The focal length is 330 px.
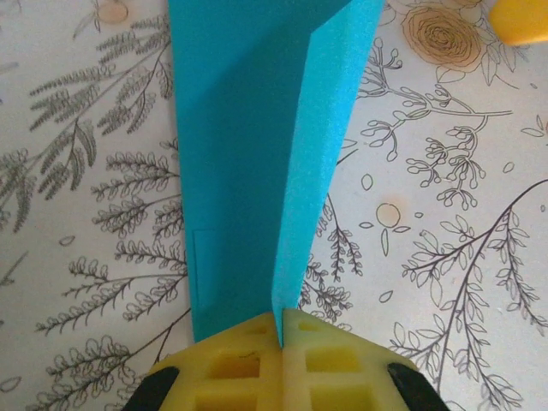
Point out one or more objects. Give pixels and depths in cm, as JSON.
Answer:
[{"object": "paper", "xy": [248, 154], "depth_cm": 11.3}]

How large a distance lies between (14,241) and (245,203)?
6.7cm

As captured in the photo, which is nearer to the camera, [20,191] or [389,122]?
[20,191]

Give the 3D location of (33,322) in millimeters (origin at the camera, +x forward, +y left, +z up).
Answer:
(89, 65, -31)

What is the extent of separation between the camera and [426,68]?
0.14m

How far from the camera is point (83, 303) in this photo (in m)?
0.09

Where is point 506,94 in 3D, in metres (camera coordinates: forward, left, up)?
(0.147, -0.102, 0.050)

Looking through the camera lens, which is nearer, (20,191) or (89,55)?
(20,191)

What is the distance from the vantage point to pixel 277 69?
12.6cm

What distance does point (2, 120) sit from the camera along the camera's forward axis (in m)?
0.11

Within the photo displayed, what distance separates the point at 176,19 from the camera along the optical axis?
12.8 cm

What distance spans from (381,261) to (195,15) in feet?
0.38

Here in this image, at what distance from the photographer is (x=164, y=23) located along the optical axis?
0.13 metres

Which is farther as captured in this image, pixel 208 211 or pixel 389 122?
pixel 389 122

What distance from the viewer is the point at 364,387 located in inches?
2.29

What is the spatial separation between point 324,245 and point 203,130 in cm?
5.6

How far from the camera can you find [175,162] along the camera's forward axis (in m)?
0.11
